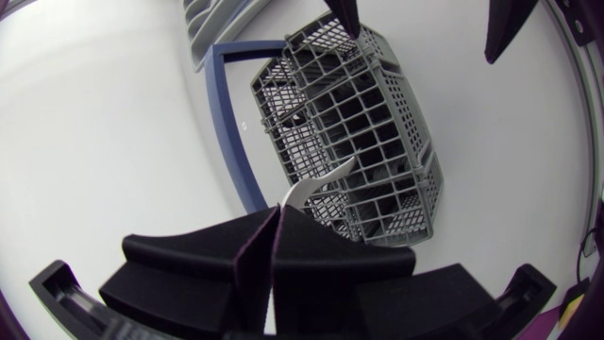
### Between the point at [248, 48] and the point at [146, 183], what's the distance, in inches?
about 22.9 inches

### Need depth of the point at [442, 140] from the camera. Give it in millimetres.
about 220 millimetres

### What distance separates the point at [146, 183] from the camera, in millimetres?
about 542 millimetres

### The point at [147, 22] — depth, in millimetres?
about 646 millimetres

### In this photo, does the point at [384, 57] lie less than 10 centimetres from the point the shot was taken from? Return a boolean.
false

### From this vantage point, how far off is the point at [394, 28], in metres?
about 0.218 metres

